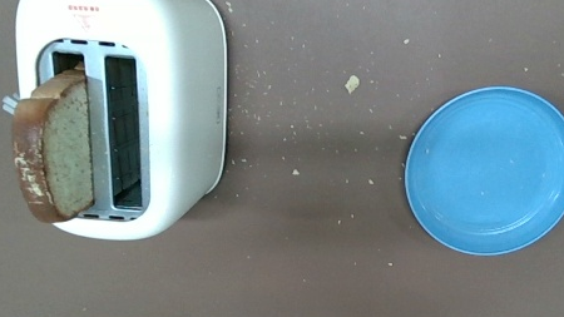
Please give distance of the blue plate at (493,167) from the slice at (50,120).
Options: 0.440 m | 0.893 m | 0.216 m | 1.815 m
0.440 m
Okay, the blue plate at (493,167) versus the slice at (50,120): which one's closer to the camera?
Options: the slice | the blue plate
the slice
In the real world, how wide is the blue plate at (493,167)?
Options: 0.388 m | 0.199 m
0.199 m
